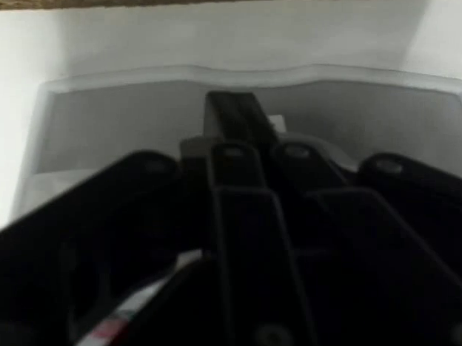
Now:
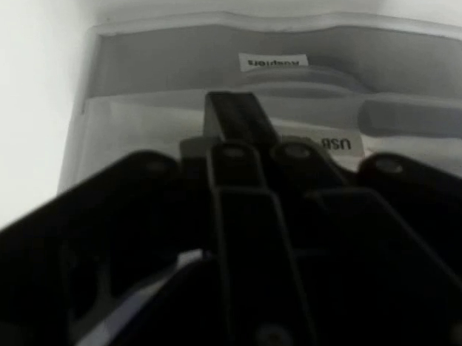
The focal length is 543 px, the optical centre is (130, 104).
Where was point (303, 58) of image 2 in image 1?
[278, 118]
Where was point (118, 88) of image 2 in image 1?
[68, 156]
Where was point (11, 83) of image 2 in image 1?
out of view
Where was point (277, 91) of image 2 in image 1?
hidden
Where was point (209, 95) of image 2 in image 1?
on the gripper
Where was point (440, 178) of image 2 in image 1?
on the gripper
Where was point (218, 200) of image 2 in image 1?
on the gripper
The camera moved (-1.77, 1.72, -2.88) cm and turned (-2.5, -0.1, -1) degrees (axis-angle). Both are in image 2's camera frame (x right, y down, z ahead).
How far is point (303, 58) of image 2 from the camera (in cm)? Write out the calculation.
Same point in image 1: (278, 118)
Lens distortion: small
Corrected for the turn = (278, 118) rotated by (2.5, 0.1, 1) degrees = (279, 97)
Disparity in y = 97 - 58 = 39 px
Pixels from centre = 97 - 104 = -7 px
Depth = (focal length · move down - pixels from centre · move ahead) / disparity = (543 · 1.72 - (-7) · (-2.88)) / 39 = (933.96 - 20.16) / 39 = 913.8 / 39 = 23.4 cm
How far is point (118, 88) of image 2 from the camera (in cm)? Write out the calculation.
Same point in image 1: (68, 156)
Lens distortion: small
Corrected for the turn = (68, 156) rotated by (2.5, 0.1, 1) degrees = (68, 131)
Disparity in x = 68 - 118 = -50 px
Pixels from centre = 68 - 130 = -62 px
Depth = (focal length · move right - pixels from centre · move ahead) / disparity = (543 · (-1.77) - (-62) · (-2.88)) / (-50) = (-961.11 - 178.56) / (-50) = -1139.67 / (-50) = 22.8 cm
